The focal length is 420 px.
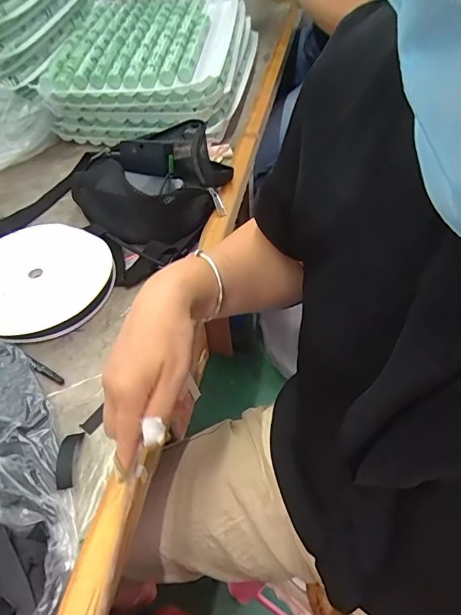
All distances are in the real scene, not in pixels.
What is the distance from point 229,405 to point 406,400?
3.338 feet

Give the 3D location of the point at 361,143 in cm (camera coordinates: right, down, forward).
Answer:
(7.2, -8.9, 23.4)

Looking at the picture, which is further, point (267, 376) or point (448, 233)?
point (267, 376)

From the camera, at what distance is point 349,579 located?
13.13 inches

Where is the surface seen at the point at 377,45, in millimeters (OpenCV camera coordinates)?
(77, -137, 225)

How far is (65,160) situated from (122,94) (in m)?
0.159

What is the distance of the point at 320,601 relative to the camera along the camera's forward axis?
0.499m

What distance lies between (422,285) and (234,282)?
190mm

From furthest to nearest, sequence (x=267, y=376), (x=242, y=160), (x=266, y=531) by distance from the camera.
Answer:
(x=267, y=376) > (x=242, y=160) > (x=266, y=531)

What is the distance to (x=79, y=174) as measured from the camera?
0.676 meters

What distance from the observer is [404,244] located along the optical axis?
0.735 ft

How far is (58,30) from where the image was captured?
860mm

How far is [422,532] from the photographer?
264mm

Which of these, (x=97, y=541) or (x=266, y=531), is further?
(x=266, y=531)

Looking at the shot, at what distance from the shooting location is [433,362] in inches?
8.72

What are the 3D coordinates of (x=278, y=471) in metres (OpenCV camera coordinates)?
(0.050, 0.171, 0.439)

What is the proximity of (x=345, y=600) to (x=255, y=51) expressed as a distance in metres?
1.023

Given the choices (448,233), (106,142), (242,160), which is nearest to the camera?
(448,233)

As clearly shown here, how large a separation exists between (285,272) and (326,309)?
0.130 meters

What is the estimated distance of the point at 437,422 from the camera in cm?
22.5

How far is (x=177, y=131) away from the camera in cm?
67.2

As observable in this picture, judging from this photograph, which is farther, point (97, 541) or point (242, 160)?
point (242, 160)

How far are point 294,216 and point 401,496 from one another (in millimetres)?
188
